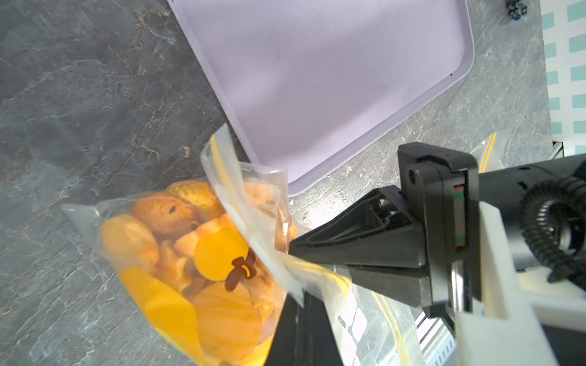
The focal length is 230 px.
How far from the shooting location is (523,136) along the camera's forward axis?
0.449m

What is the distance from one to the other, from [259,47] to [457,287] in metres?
0.228

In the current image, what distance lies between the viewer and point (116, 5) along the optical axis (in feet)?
0.545

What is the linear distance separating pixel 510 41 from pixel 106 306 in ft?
2.222

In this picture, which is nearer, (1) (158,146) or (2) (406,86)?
(1) (158,146)

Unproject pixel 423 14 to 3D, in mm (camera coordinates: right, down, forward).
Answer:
(176, -212, 288)

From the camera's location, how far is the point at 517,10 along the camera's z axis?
368 mm

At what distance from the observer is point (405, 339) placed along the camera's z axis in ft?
1.136

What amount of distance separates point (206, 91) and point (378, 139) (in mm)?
207

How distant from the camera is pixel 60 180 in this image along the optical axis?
0.551ft

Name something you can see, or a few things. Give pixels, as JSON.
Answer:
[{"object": "orange-golden cookies", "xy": [165, 213]}]

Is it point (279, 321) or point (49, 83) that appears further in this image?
point (49, 83)

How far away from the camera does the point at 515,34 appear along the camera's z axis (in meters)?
0.397

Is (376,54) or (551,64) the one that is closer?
(376,54)

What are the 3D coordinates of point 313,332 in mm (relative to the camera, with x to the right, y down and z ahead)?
(6, 42, 70)

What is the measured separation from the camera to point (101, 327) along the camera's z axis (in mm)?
190

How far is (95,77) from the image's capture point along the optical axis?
6.59 inches

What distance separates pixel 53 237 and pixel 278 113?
0.194 metres
